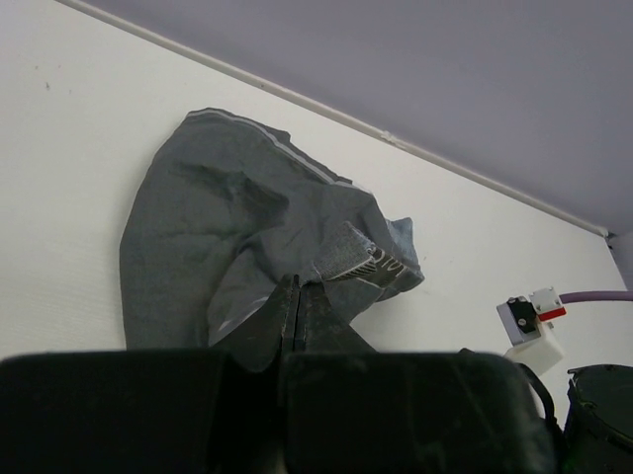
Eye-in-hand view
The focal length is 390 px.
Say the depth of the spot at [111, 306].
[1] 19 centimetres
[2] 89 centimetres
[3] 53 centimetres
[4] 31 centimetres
4
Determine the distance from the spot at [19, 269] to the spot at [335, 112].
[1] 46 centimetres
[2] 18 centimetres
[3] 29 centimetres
1
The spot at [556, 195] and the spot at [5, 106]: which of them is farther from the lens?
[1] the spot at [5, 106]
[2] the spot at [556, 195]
2
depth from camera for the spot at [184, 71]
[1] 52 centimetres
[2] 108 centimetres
1
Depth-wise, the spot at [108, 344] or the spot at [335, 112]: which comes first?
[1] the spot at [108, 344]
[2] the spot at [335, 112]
1
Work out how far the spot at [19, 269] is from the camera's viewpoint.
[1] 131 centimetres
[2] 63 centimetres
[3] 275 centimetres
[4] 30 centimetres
4
